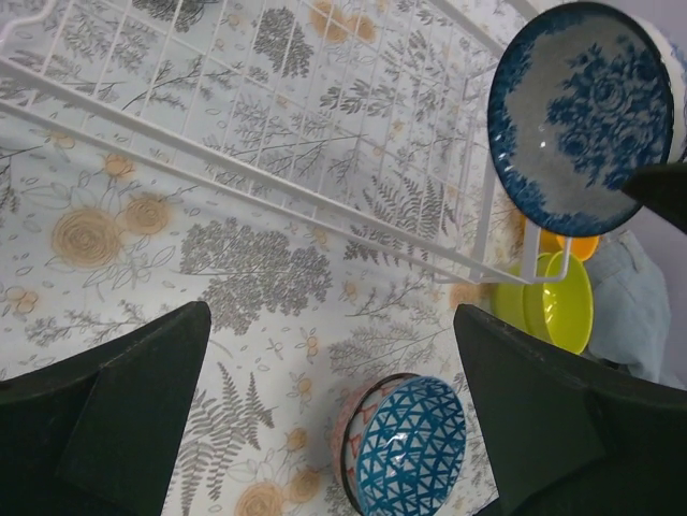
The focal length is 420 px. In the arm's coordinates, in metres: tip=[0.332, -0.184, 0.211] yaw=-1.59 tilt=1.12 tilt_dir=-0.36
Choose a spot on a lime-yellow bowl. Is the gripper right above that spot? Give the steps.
Lime-yellow bowl: at (559, 309)
Going straight down, the gripper lands at: (184, 314)
Offset right in the picture ~ 0.416 m
Offset up in the picture ~ 0.012 m
Picture right, in the arm's axes = (cos(yaw), sin(yaw)) = (cos(-1.59), sin(-1.59)) = (-0.019, -1.000)
Picture up, in the arm's axes = (-sin(yaw), cos(yaw)) = (1.000, -0.019)
Move = offset right * picture right + offset up * picture up = 0.416 * (-0.019, -1.000) + 0.012 * (1.000, -0.019) = (0.004, -0.416) m
New position = tip + move = (0.332, -0.184) + (0.004, -0.416) = (0.336, -0.600) m
Length of the move = sqrt(0.004**2 + (-0.416)**2) = 0.416 m
Lined up (within 0.02 m)? 0.416 >= 0.02, so no
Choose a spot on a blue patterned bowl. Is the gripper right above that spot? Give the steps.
Blue patterned bowl: at (409, 461)
Going straight down, the gripper lands at: (184, 314)
Offset right in the picture ~ 0.186 m
Offset up in the picture ~ -0.123 m
Picture right, in the arm's axes = (cos(yaw), sin(yaw)) = (cos(-1.59), sin(-1.59)) = (-0.019, -1.000)
Picture up, in the arm's axes = (-sin(yaw), cos(yaw)) = (1.000, -0.019)
Move = offset right * picture right + offset up * picture up = 0.186 * (-0.019, -1.000) + (-0.123) * (1.000, -0.019) = (-0.127, -0.184) m
New position = tip + move = (0.332, -0.184) + (-0.127, -0.184) = (0.205, -0.368) m
Length of the move = sqrt((-0.127)**2 + (-0.184)**2) = 0.224 m
Lined up (within 0.02 m)? 0.224 >= 0.02, so no
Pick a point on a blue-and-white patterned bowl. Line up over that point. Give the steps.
Blue-and-white patterned bowl: at (585, 110)
Going straight down, the gripper lands at: (184, 314)
Offset right in the picture ~ 0.174 m
Offset up in the picture ~ 0.123 m
Picture right, in the arm's axes = (cos(yaw), sin(yaw)) = (cos(-1.59), sin(-1.59)) = (-0.019, -1.000)
Picture up, in the arm's axes = (-sin(yaw), cos(yaw)) = (1.000, -0.019)
Move = offset right * picture right + offset up * picture up = 0.174 * (-0.019, -1.000) + 0.123 * (1.000, -0.019) = (0.120, -0.176) m
New position = tip + move = (0.332, -0.184) + (0.120, -0.176) = (0.452, -0.360) m
Length of the move = sqrt(0.120**2 + (-0.176)**2) = 0.213 m
Lined up already (within 0.02 m)? 0.213 >= 0.02, so no
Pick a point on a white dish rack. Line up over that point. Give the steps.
White dish rack: at (415, 237)
Going straight down, the gripper lands at: (184, 314)
Offset right in the picture ~ 0.119 m
Offset up in the picture ~ 0.053 m
Picture right, in the arm's axes = (cos(yaw), sin(yaw)) = (cos(-1.59), sin(-1.59)) = (-0.019, -1.000)
Picture up, in the arm's axes = (-sin(yaw), cos(yaw)) = (1.000, -0.019)
Move = offset right * picture right + offset up * picture up = 0.119 * (-0.019, -1.000) + 0.053 * (1.000, -0.019) = (0.051, -0.120) m
New position = tip + move = (0.332, -0.184) + (0.051, -0.120) = (0.383, -0.304) m
Length of the move = sqrt(0.051**2 + (-0.120)**2) = 0.130 m
Lined up already (within 0.02 m)? 0.130 >= 0.02, so no
